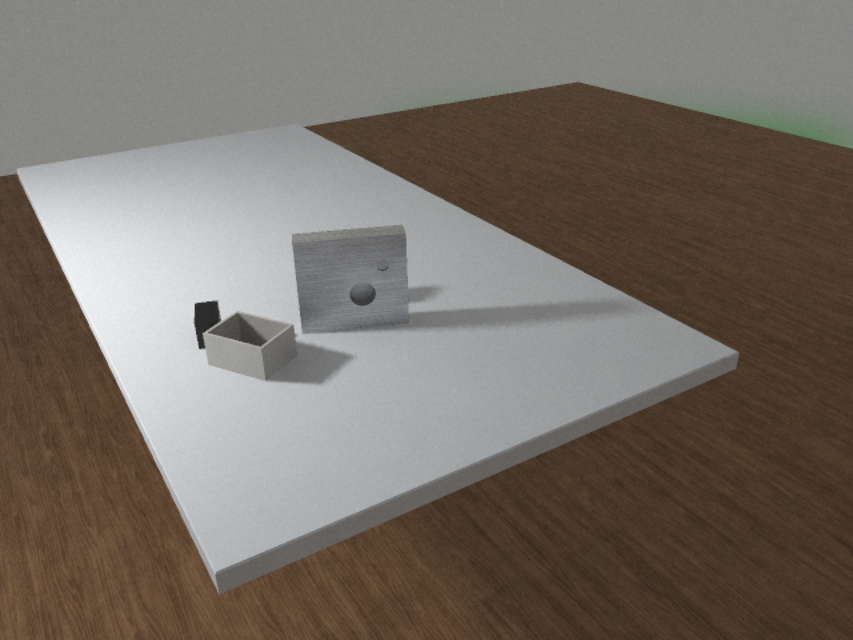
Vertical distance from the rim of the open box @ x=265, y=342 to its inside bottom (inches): 2 inches
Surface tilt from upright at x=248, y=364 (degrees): 0 degrees
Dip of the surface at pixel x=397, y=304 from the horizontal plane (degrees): 90 degrees
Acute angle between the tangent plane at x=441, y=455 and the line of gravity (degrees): 90 degrees
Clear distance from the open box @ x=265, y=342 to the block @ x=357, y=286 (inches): 2 inches
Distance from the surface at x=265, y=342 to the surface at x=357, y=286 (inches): 6 inches
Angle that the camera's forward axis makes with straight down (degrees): 62 degrees
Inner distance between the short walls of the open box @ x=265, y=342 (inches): 4 inches
